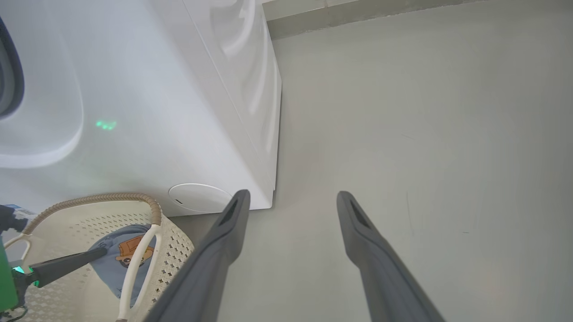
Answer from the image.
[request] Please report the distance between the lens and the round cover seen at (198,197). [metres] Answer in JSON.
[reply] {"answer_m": 0.34}
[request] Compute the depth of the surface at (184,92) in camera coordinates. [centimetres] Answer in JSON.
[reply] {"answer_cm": 20}
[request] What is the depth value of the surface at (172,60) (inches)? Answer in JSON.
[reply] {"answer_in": 7}
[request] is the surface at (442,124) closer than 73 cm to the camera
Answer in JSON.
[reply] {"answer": true}
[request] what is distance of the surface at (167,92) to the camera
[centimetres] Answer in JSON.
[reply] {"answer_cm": 20}
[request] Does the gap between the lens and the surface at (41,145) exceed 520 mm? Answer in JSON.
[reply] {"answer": false}
